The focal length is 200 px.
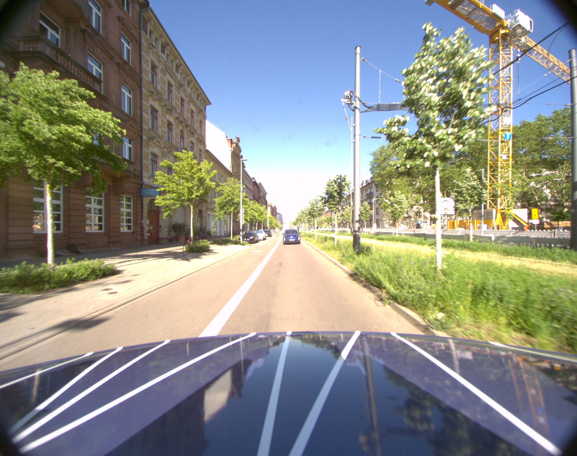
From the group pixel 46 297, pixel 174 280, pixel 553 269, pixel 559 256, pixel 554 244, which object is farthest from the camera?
pixel 554 244

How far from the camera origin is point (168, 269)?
849 centimetres

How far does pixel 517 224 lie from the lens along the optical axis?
3439cm

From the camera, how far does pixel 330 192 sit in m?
13.6

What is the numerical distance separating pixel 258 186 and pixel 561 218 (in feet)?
230

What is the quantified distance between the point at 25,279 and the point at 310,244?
16.1 m

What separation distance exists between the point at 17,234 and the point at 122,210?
601 centimetres

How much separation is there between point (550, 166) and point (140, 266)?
6832cm

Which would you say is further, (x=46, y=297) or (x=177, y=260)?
(x=177, y=260)

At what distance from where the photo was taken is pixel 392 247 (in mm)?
16019

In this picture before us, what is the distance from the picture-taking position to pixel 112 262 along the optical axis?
9.48 m

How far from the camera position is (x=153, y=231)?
17.7 meters

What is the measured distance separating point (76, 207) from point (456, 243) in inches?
940

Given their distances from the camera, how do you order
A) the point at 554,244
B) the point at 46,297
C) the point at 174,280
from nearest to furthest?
the point at 46,297 → the point at 174,280 → the point at 554,244

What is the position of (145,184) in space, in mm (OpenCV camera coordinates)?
(-11525, -3709, 16255)

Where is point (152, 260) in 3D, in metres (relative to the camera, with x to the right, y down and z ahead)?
(-7.00, 1.53, 10.37)

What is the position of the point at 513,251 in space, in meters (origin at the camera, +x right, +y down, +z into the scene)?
(11.57, 1.09, 10.46)

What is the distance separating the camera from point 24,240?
8794 millimetres

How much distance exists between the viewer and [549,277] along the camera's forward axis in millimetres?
6732

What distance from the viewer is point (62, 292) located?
5.40 metres

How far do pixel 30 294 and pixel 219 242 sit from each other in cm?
1482

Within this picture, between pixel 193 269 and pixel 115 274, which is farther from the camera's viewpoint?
pixel 193 269

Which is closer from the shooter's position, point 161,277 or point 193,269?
point 161,277
